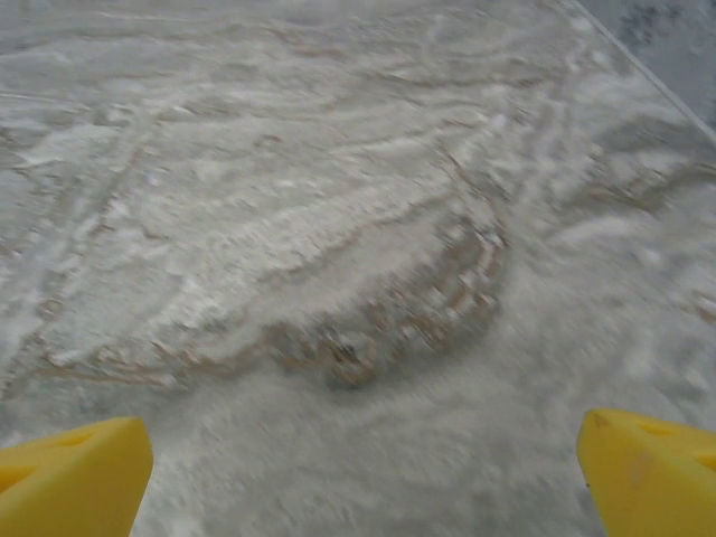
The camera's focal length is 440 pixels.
**Give me the depth of point [129, 49]. I need it in m. Tell me briefly.**
About 0.311 metres from the camera.

**Which is farther out, point [109, 410] or point [25, 279]? Answer in a sentence.**
Point [25, 279] is deeper.

**Point [691, 242] vs point [454, 376]: how much deeper into the scene is the first? I need it in m. Tell me briefly.**
Roughly 0.028 metres.

**how much deeper in the frame is point [601, 28] than point [302, 204]
I need it in m. Tell me briefly.**
0.074 metres farther.

